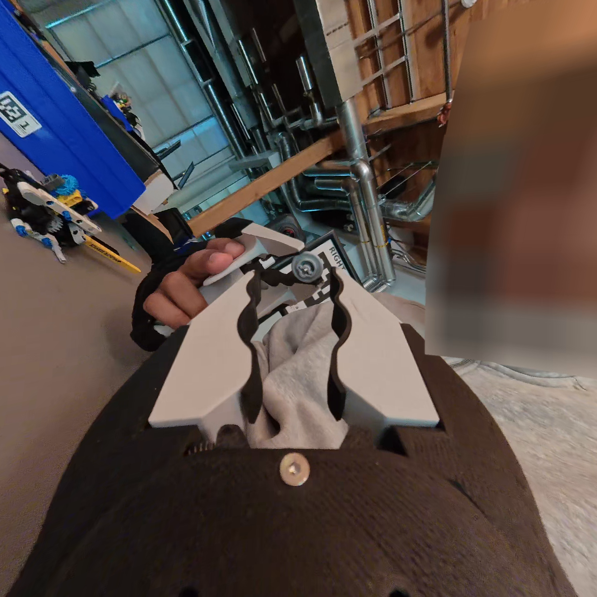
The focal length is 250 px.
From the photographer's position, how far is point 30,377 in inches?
5.84

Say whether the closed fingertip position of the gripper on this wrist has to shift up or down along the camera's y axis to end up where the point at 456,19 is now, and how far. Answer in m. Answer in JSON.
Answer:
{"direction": "up", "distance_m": 2.208}

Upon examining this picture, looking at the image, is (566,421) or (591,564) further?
(566,421)

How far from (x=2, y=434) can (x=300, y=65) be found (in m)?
3.353

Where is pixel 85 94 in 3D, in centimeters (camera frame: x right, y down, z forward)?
(-31.2, -29.8, 36.6)

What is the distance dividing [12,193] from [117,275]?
6.23 inches

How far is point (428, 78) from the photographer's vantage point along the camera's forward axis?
2420 mm

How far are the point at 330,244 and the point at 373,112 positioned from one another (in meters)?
3.089

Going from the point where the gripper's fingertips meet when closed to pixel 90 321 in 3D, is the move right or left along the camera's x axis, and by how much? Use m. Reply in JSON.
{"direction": "left", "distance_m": 0.194}

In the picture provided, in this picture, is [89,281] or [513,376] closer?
[513,376]

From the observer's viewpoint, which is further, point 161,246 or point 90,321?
point 161,246

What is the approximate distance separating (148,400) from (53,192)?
0.290 meters

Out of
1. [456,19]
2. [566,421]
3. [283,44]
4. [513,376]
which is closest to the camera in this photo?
[566,421]

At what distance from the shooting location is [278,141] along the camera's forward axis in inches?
150.45

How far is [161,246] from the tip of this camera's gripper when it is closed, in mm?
573

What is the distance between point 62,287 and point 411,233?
3.870m

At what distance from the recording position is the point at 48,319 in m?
0.190

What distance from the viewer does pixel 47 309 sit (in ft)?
0.641

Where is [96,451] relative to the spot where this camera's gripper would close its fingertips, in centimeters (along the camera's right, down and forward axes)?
(-4.5, 4.9, -9.6)

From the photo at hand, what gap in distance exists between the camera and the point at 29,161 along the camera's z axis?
0.345m

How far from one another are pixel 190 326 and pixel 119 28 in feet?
25.782

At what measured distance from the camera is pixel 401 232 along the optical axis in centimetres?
358.3

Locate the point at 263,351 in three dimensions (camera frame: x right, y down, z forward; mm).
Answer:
(-55, 82, 388)

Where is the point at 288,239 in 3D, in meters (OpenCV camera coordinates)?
(-0.006, -0.036, 0.154)

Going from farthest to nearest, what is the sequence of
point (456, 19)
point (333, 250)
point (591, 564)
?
1. point (456, 19)
2. point (333, 250)
3. point (591, 564)

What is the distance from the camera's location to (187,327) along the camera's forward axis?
92mm

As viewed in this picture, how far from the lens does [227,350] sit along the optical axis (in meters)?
0.082
